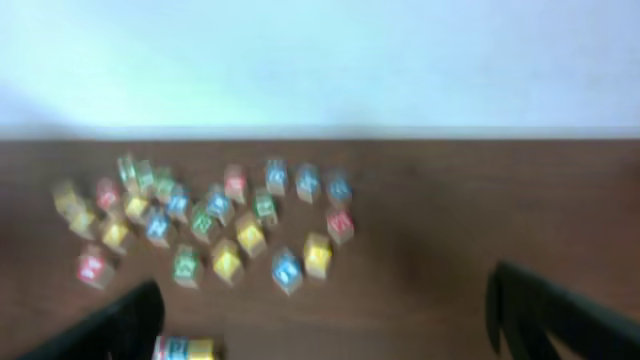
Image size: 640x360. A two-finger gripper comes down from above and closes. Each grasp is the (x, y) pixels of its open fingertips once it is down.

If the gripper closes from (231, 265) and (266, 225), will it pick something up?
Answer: No

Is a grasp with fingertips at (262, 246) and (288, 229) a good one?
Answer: No

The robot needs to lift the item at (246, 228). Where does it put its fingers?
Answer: [[237, 253], [265, 231]]

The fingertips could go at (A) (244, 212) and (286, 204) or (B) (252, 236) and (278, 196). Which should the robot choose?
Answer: A

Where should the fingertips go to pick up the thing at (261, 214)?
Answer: [[251, 220], [281, 210]]

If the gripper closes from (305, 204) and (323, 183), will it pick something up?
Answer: Yes

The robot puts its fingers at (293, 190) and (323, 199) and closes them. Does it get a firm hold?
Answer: Yes

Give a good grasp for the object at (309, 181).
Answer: [[292, 192], [326, 189]]

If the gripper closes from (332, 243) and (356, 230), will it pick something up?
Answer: Yes

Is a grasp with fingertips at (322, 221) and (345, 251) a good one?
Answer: Yes

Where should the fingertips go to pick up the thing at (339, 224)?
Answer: [[323, 229], [358, 231]]

